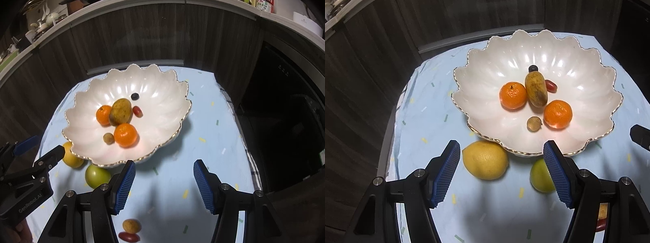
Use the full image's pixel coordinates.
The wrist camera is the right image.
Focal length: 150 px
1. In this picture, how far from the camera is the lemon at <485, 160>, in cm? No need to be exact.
The camera is 18 centimetres from the lemon at <485, 160>.
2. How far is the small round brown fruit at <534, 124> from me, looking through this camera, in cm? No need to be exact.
Maybe 23 centimetres.
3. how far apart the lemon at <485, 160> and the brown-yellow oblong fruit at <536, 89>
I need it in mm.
127 millimetres
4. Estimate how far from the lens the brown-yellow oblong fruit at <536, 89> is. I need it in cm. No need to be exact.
That's 23 centimetres.
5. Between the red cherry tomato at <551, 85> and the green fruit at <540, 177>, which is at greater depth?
The red cherry tomato is the farther one.
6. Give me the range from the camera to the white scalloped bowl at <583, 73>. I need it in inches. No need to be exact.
11 inches from the camera.
